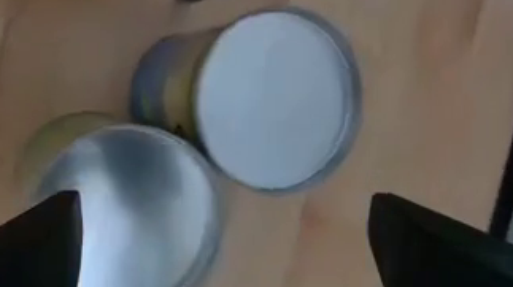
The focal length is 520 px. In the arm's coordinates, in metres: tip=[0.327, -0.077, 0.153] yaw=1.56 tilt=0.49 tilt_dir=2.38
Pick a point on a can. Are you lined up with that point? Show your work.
Can: at (245, 86)
Spot straight below the gripper: (149, 186)
Error right in the image ≈ 0.034 m
Error up in the image ≈ 0.035 m
Image right, in the arm's axes = (cos(yaw), sin(yaw)) = (cos(1.56), sin(1.56)) = (0.011, 1.000)
Image up, in the arm's axes = (-sin(yaw), cos(yaw)) = (-1.000, 0.011)
Move = error right * image right + error up * image up = 0.034 * (0.011, 1.000) + 0.035 * (-1.000, 0.011) = (-0.035, 0.034) m
Goal = tip + move = (0.327, -0.077) + (-0.035, 0.034) = (0.292, -0.043) m
Distance to move = sqrt((-0.035)^2 + 0.034^2) = 0.049 m
Lined up (within 0.02 m)? 0.049 >= 0.02, so no
